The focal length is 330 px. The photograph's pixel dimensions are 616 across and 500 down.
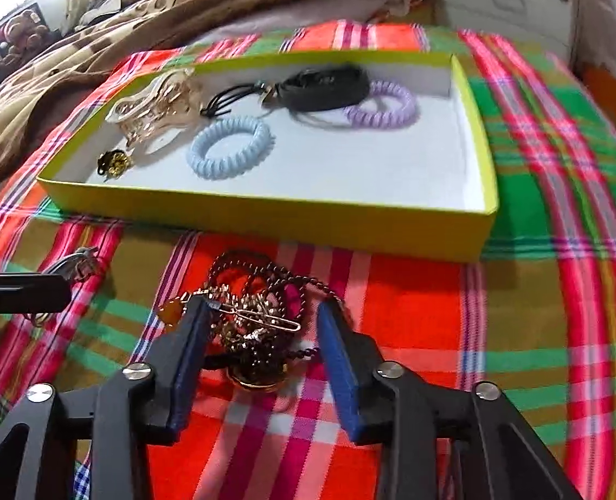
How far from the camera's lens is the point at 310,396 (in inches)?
4.60

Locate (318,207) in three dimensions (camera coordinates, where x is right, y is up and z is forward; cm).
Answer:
(0.4, 1.6, 13.0)

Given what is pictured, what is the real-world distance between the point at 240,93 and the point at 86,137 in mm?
135

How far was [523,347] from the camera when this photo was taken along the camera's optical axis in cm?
11.2

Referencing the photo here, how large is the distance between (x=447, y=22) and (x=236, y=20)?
1.879 ft

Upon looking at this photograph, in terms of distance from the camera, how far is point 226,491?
0.10 meters

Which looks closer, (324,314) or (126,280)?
(324,314)

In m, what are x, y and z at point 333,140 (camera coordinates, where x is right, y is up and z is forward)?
(0.016, 0.066, 0.196)

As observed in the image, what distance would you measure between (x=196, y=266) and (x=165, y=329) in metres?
0.03

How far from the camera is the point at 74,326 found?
0.467ft

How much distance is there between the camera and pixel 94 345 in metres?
0.14

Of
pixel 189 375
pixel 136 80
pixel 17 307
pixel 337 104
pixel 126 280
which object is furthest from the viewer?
pixel 136 80

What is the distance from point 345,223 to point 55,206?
0.733 ft

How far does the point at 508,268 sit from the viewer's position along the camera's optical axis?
0.435 ft

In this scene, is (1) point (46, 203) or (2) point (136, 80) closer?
(1) point (46, 203)

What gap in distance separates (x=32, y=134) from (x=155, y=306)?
0.51 metres

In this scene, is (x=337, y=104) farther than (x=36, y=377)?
Yes

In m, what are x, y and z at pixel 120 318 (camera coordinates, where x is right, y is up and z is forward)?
(-0.091, -0.036, 0.144)

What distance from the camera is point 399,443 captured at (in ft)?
0.20

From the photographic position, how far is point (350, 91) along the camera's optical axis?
0.19 meters

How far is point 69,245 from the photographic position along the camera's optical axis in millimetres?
178

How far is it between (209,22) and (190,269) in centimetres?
54.0

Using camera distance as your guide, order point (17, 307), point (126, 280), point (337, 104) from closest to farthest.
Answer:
1. point (17, 307)
2. point (126, 280)
3. point (337, 104)
